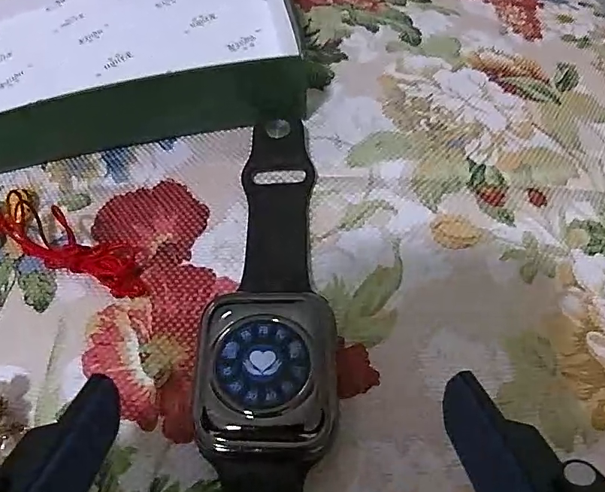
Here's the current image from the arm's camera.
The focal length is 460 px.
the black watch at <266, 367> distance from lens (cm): 12
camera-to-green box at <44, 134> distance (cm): 18
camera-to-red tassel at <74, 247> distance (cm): 16
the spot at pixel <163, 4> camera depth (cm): 28
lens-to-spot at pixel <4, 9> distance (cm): 29
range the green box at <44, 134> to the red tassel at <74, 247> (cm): 6
